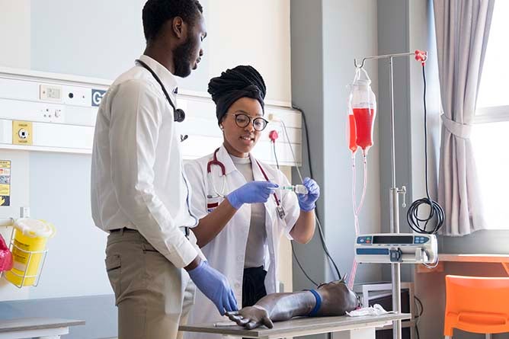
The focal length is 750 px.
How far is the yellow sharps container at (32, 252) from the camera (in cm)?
322.9
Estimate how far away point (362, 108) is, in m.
3.133
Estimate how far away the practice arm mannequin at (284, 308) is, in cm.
218.8
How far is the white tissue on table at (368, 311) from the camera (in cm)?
232.4
